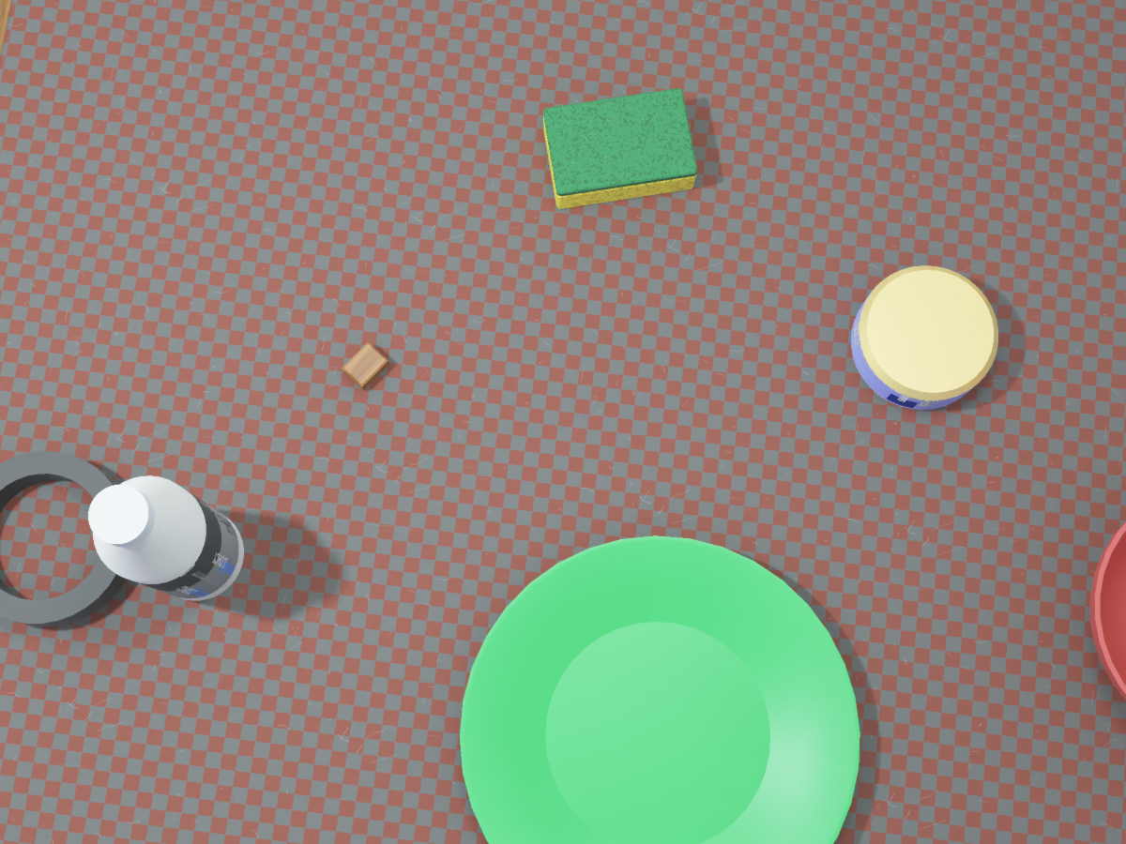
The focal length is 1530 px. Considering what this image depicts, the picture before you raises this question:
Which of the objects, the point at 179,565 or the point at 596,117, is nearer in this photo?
the point at 179,565

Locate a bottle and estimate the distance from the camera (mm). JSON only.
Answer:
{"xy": [165, 538], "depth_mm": 796}

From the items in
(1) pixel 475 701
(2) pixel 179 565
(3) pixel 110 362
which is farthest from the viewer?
(3) pixel 110 362

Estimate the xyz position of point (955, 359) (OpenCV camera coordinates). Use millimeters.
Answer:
(237, -38, 927)

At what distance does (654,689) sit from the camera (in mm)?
917

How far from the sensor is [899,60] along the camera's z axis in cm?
100.3

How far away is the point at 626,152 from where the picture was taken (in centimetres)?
95.7

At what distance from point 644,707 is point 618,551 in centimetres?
9.4

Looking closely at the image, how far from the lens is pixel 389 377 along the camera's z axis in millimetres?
959

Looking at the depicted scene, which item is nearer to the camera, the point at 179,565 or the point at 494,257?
the point at 179,565

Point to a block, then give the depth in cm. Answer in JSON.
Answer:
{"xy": [366, 366], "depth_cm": 94.9}

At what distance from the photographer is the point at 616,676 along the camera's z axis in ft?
3.014

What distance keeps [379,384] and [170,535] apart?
201mm

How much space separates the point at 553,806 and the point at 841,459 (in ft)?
0.898

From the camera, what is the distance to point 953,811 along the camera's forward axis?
907mm

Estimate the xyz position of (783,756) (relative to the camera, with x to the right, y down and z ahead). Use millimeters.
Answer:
(130, 198, 907)

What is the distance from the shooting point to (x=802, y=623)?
35.81 inches

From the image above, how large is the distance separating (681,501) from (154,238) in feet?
1.226

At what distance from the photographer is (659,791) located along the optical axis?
0.905m
